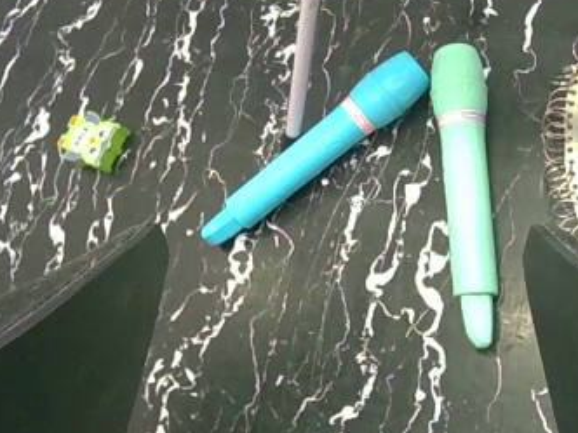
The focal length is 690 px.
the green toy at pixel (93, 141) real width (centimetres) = 4.9
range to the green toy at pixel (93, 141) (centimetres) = 68.4
